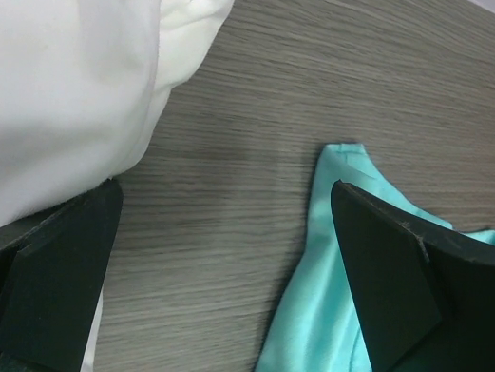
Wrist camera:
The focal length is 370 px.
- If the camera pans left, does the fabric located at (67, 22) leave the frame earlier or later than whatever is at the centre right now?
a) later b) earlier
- a)
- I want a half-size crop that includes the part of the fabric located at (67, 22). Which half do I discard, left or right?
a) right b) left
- a)
